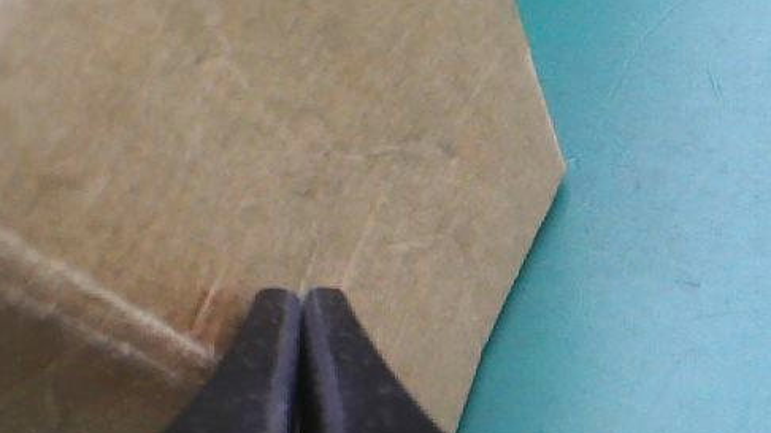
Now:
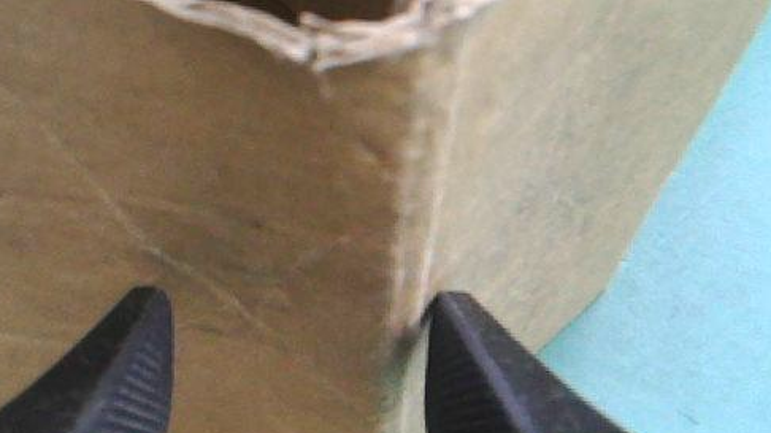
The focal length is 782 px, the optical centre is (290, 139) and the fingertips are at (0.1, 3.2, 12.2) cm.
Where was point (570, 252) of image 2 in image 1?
[454, 178]
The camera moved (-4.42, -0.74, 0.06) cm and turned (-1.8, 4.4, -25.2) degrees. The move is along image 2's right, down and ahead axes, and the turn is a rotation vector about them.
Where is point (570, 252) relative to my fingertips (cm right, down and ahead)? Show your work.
Same point in image 1: (454, 178)
Lens distortion: small
Corrected for the turn = (454, 178) rotated by (1.8, -4.4, 25.2) degrees = (367, 206)
Disparity in x = 367 - 570 = -203 px
Pixels from centre = 367 - 290 = 77 px
Depth = (focal length * move right - pixels from centre * move ahead) / disparity = (782 * (-4.42) - 77 * 0.06) / (-203) = (-3456.44 - 4.62) / (-203) = -3461.06 / (-203) = 17.0 cm
Right of the camera = (x - centre x) * depth / focal length = (570 - 290) * 17.0 / 782 = 6.1 cm
Down from the camera = (y - centre y) * depth / focal length = (252 - 139) * 17.0 / 782 = 2.5 cm
Offset = (right, down, depth) - fingertips = (6.1, 2.5, 17.0) - (0.1, 3.2, 12.2) = (6.0, -0.7, 4.8) cm
Between the fingers? no
